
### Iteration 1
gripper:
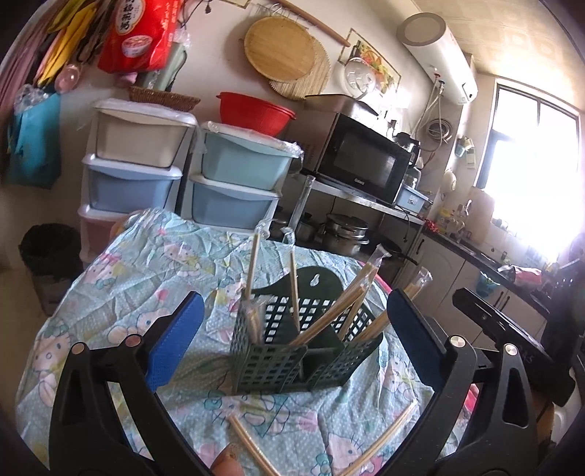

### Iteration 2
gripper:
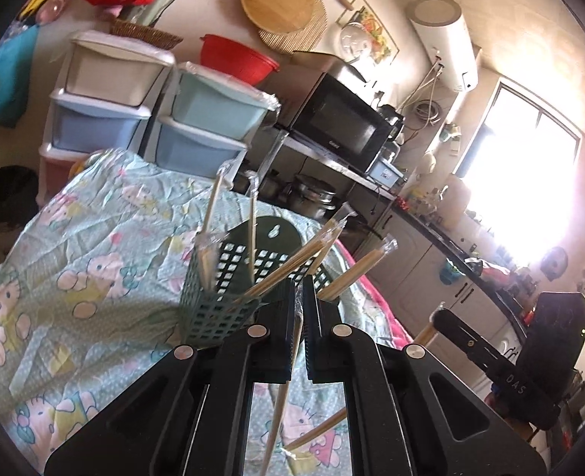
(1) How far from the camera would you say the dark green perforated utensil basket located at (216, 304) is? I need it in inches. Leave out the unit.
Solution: 8.2
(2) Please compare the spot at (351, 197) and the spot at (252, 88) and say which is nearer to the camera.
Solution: spot at (252, 88)
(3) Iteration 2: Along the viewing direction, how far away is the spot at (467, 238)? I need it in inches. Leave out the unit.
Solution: 65.6
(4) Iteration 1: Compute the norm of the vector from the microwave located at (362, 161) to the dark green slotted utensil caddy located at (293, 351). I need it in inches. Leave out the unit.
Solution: 31.5
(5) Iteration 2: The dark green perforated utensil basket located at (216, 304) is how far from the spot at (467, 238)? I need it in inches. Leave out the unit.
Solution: 86.0
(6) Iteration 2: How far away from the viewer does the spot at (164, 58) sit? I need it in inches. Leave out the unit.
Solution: 15.9
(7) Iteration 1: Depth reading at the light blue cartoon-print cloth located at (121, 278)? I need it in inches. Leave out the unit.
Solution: 12.1
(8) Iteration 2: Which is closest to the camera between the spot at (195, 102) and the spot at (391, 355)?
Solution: spot at (391, 355)
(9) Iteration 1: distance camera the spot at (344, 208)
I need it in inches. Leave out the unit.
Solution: 59.1
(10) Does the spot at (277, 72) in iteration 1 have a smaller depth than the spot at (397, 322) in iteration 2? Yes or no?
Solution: no
